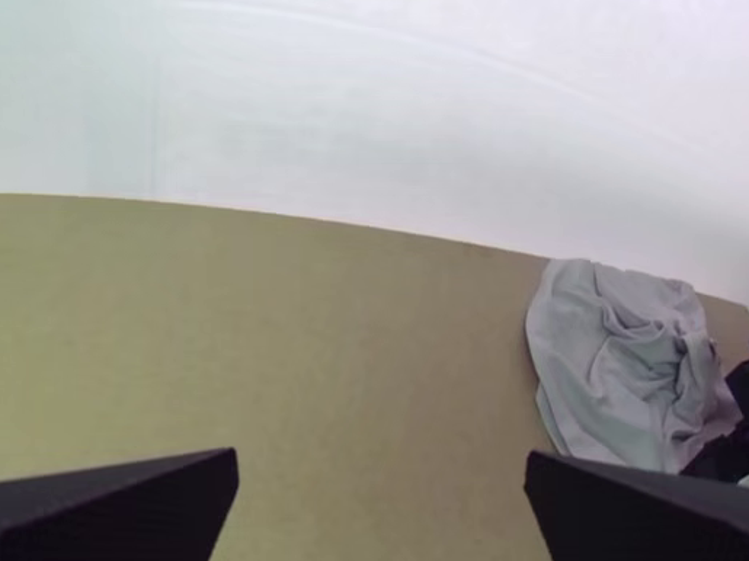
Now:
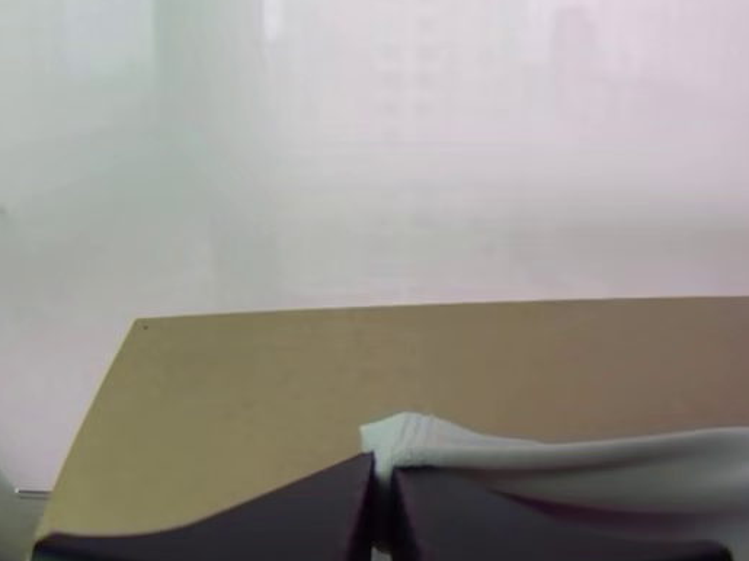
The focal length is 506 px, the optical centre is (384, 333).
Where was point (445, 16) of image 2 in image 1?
out of view
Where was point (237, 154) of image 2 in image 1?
[111, 8]
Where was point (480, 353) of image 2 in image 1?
[361, 311]
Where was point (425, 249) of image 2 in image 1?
[327, 157]
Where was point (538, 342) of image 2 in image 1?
[437, 307]
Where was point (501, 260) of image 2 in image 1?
[418, 188]
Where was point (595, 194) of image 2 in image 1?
[558, 141]
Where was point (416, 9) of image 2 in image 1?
out of view
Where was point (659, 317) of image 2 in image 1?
[587, 300]
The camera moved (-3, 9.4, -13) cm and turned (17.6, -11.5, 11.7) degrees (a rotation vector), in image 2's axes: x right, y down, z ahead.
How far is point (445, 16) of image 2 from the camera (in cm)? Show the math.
Match in image 1: out of view, so can't triangulate
Estimated depth ~ 51.2 cm
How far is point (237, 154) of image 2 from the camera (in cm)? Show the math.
Match in image 1: (111, 8)
Lens distortion: too large to triangulate
Estimated depth ~ 56.9 cm
